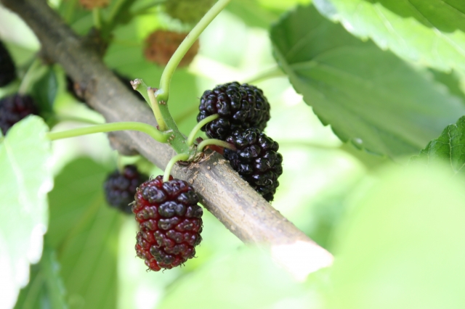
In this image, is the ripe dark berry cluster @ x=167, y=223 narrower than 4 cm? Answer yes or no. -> Yes
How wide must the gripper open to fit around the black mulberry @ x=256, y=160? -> That'd be about 1.2 cm.
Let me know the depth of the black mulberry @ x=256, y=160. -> 17.1 cm or so.
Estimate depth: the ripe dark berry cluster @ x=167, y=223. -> I'd say 15.8 cm.
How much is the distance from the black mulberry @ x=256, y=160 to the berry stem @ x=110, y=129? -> ~3.7 cm
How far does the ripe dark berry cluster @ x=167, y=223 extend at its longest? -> About 2.2 cm.
